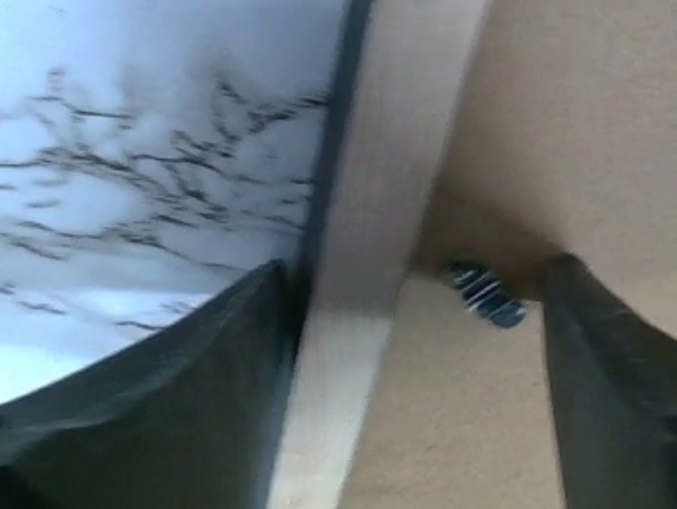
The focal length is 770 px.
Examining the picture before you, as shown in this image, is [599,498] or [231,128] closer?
[599,498]

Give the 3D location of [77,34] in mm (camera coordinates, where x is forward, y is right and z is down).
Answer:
(118, -39, -33)

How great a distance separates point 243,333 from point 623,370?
56mm

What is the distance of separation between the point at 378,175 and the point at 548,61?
34 millimetres

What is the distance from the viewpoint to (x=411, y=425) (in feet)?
0.60

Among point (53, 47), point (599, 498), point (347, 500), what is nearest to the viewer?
point (599, 498)

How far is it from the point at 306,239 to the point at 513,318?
0.151 ft

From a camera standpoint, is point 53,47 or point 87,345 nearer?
point 53,47

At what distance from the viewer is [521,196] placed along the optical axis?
0.14m

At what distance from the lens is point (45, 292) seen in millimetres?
152

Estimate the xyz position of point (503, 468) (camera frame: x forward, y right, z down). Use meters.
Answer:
(0.199, 0.043, 0.055)

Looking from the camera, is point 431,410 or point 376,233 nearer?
point 376,233

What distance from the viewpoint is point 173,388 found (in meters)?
0.09

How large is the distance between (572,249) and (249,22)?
7.6 centimetres

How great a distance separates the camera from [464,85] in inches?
4.86

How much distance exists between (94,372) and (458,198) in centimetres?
7.0

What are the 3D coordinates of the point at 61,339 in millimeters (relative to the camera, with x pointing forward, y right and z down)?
(161, -53, 16)

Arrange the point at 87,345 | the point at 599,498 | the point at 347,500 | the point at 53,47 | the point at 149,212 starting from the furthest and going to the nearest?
the point at 347,500 → the point at 87,345 → the point at 149,212 → the point at 53,47 → the point at 599,498

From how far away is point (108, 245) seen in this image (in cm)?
14.6

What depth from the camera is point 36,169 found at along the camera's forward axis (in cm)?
13.4

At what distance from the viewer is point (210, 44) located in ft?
0.40

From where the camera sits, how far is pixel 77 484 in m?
0.07

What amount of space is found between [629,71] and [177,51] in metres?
0.07
